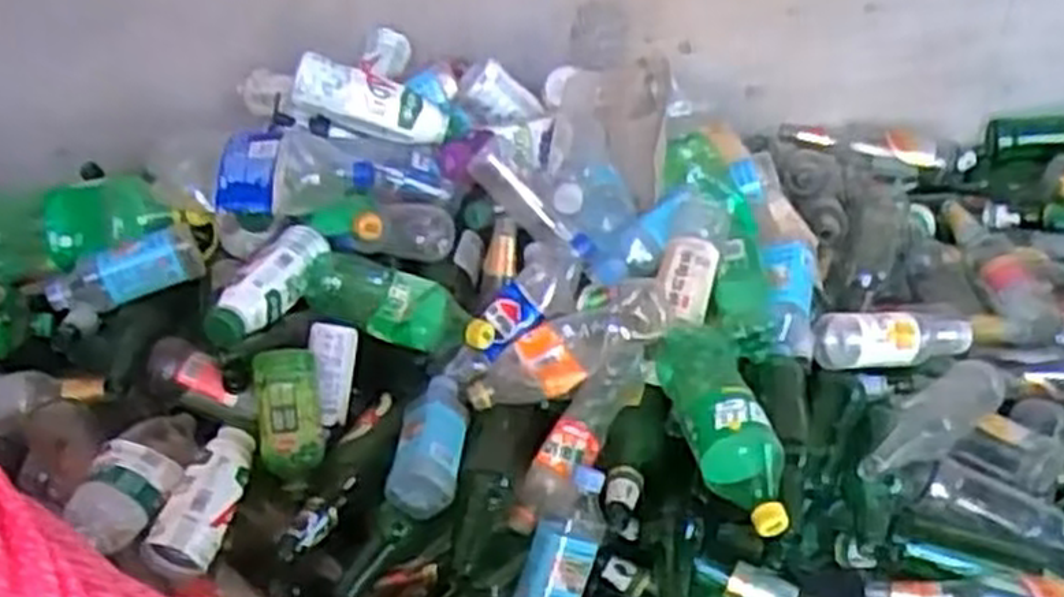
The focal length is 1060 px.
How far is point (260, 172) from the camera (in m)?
1.153
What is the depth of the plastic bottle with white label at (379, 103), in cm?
122.8
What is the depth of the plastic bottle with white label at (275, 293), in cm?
115.2
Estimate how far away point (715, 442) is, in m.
1.016
